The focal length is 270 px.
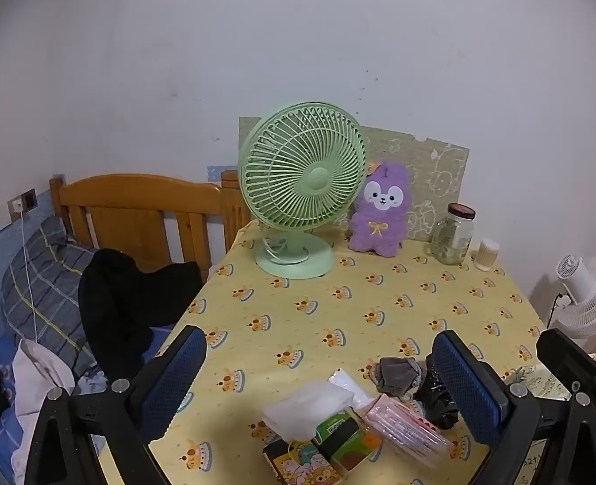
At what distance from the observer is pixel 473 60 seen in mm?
456

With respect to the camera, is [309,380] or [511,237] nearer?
[309,380]

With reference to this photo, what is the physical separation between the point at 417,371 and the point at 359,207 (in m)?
0.405

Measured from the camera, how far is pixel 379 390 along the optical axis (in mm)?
304

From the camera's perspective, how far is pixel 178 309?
767 millimetres

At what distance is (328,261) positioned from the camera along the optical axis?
564 millimetres

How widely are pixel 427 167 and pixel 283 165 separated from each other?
1.391 feet

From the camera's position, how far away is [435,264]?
588mm

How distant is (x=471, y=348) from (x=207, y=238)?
2.411ft

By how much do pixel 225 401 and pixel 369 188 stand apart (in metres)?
0.513

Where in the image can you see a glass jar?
(455, 235)

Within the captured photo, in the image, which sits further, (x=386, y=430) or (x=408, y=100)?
(x=408, y=100)

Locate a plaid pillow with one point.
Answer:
[45, 282]

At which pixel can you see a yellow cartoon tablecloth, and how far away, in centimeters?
[359, 308], 45.1 centimeters

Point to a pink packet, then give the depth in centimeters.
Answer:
[408, 428], 22.0 centimeters

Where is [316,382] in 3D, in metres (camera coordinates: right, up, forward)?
(0.020, -0.168, 0.296)

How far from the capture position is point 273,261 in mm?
539

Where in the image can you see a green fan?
[302, 180]

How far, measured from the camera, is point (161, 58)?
57.4cm

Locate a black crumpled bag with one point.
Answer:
(437, 397)

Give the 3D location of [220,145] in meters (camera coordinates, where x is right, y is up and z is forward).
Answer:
(-0.209, 0.256, 0.671)

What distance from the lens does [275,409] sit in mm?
256

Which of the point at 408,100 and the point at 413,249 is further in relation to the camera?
the point at 413,249
